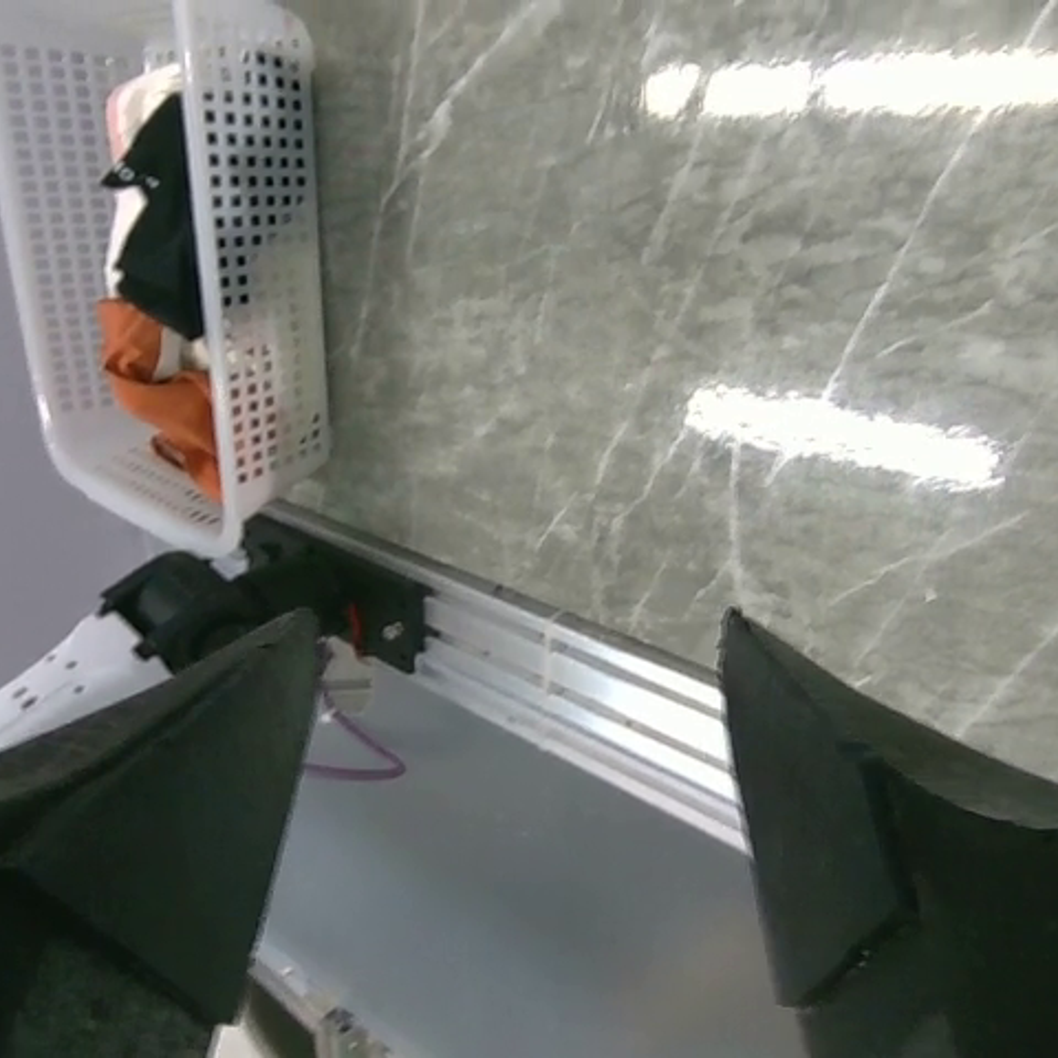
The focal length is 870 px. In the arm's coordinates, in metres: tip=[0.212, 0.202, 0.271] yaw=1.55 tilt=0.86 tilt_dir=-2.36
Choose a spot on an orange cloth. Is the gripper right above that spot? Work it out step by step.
Orange cloth: at (173, 406)
Going straight down, the gripper lands at: (967, 409)
Error right in the image ≈ -0.421 m
Error up in the image ≈ -0.033 m
Image right, in the arm's axes = (cos(yaw), sin(yaw)) = (cos(1.55), sin(1.55)) = (0.021, 1.000)
Image up, in the arm's axes = (-sin(yaw), cos(yaw)) = (-1.000, 0.021)
Move = error right × image right + error up × image up = -0.421 × (0.021, 1.000) + (-0.033) × (-1.000, 0.021) = (0.024, -0.422) m
New position = tip + move = (0.212, 0.202) + (0.024, -0.422) = (0.236, -0.220) m
Distance to move = √(0.024² + (-0.422)²) = 0.423 m
Lined up (within 0.02 m)? 0.423 ≥ 0.02, so no
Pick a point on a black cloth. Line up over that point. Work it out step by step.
Black cloth: at (159, 281)
Going straight down, the gripper lands at: (967, 409)
Error right in the image ≈ -0.405 m
Error up in the image ≈ 0.043 m
Image right, in the arm's axes = (cos(yaw), sin(yaw)) = (cos(1.55), sin(1.55)) = (0.021, 1.000)
Image up, in the arm's axes = (-sin(yaw), cos(yaw)) = (-1.000, 0.021)
Move = error right × image right + error up × image up = -0.405 × (0.021, 1.000) + 0.043 × (-1.000, 0.021) = (-0.052, -0.404) m
New position = tip + move = (0.212, 0.202) + (-0.052, -0.404) = (0.160, -0.202) m
Distance to move = √((-0.052)² + (-0.404)²) = 0.407 m
Already lined up (within 0.02 m)? 0.407 ≥ 0.02, so no
